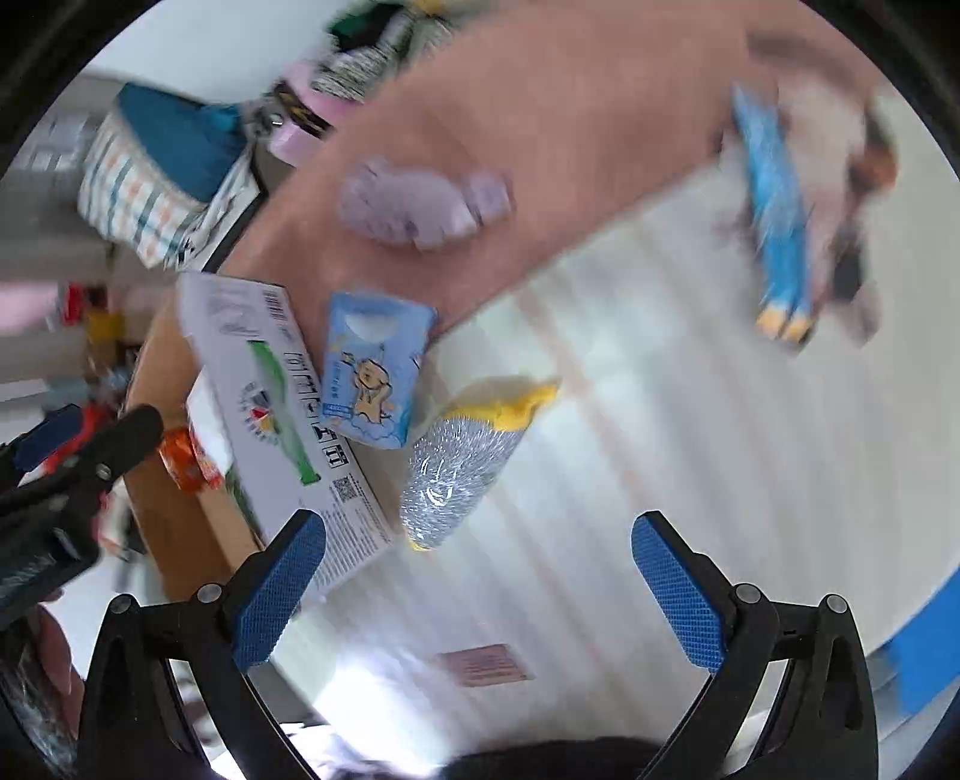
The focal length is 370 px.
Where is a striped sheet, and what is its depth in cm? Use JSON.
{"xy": [689, 420], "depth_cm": 20.3}
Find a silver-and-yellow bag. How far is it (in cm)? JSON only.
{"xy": [462, 462], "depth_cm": 21.7}
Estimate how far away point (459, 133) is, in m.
0.225
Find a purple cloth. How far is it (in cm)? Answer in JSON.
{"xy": [419, 204], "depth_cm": 20.6}
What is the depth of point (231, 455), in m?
0.177
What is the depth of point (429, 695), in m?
0.316
